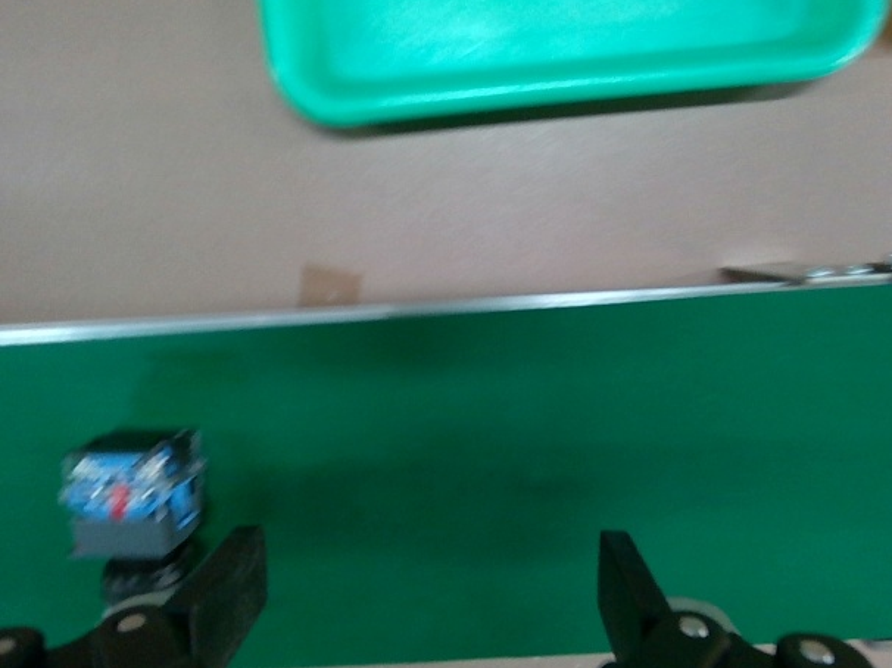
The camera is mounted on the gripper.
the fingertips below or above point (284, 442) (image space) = below
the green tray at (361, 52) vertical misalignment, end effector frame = up: 17.7cm
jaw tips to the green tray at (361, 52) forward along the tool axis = 11.2cm
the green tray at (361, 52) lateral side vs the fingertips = left
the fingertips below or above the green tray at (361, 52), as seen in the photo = below
